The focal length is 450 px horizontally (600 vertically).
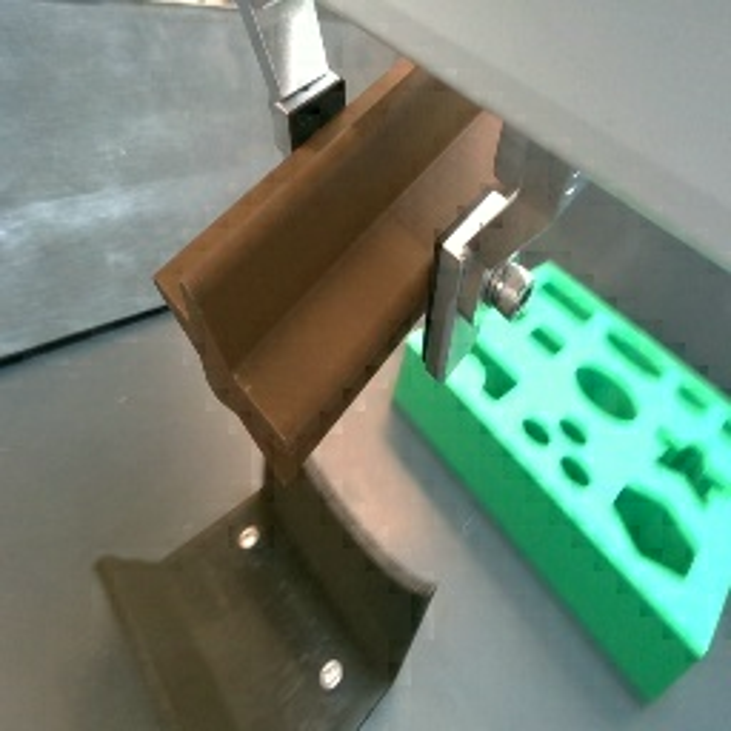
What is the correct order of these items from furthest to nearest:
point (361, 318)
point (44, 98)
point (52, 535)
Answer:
point (44, 98) > point (52, 535) > point (361, 318)

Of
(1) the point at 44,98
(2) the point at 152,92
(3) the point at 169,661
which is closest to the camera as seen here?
(3) the point at 169,661

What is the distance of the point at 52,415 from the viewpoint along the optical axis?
0.982 feet

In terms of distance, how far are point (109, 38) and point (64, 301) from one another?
179 millimetres

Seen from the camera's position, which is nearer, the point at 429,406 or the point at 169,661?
the point at 169,661

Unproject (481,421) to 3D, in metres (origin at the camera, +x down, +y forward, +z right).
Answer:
(0.029, 0.313, 0.087)

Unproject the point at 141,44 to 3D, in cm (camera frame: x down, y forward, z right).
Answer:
(-21.5, 39.3, -19.2)

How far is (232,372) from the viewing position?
12.3 centimetres

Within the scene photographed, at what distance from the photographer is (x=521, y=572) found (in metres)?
0.303

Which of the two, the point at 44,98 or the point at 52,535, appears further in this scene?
the point at 44,98

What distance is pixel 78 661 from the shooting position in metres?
0.219

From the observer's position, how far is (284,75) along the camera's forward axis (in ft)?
0.462

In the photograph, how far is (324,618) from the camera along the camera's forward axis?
24.9 centimetres

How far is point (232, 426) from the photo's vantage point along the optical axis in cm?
32.6

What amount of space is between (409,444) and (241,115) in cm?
29.8

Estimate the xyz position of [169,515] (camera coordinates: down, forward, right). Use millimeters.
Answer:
(70, 275, -116)

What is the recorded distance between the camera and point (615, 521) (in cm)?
27.9

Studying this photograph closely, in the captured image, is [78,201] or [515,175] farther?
[78,201]

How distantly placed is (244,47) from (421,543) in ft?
1.330

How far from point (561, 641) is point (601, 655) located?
2.6 centimetres

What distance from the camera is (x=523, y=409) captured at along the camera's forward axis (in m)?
0.327

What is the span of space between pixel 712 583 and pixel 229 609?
0.283m

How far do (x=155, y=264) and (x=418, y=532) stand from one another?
0.271 meters
